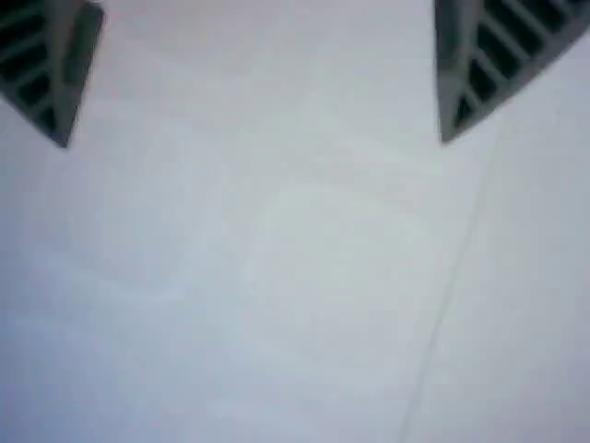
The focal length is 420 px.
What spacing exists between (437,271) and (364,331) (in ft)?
0.196

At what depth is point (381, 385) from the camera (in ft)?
0.872

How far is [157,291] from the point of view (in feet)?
0.870

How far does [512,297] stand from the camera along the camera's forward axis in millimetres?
264

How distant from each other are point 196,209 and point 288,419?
0.146 meters

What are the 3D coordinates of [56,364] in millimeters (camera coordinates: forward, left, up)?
(267, 152, -91)

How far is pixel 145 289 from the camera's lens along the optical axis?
10.44 inches

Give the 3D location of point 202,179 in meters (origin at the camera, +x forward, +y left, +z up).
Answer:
(0.264, 0.058, 0.027)

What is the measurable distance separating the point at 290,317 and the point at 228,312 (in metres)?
0.040

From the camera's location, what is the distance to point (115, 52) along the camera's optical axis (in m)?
0.261

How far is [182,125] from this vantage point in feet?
0.862

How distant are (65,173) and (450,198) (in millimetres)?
243

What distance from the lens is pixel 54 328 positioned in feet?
0.873

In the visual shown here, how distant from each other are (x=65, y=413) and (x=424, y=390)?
230mm

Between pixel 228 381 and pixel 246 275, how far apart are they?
0.225ft

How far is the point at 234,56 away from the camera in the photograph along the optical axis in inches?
10.30

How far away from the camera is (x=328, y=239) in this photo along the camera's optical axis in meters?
0.264

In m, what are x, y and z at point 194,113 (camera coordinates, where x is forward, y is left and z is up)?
(0.263, 0.063, 0.068)
